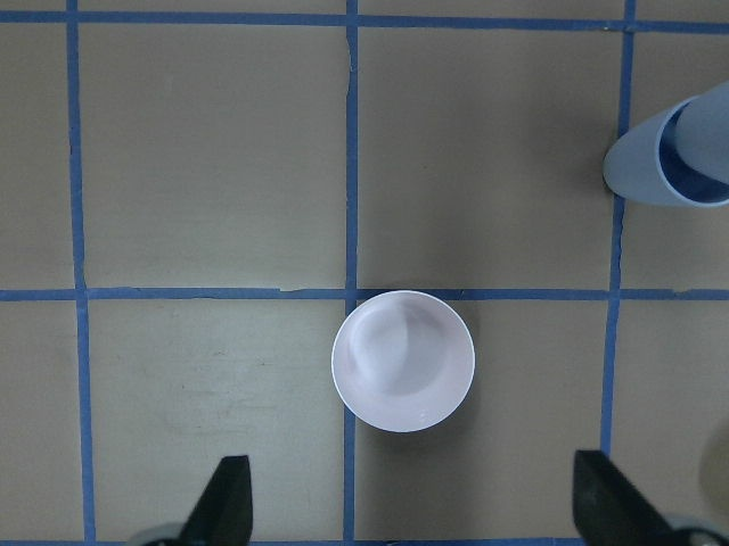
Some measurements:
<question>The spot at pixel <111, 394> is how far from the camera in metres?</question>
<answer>0.477</answer>
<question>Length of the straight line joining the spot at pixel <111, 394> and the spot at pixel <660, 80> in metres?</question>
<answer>0.565</answer>
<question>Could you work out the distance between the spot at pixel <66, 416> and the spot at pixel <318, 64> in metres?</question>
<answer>0.388</answer>
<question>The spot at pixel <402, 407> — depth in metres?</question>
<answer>0.464</answer>
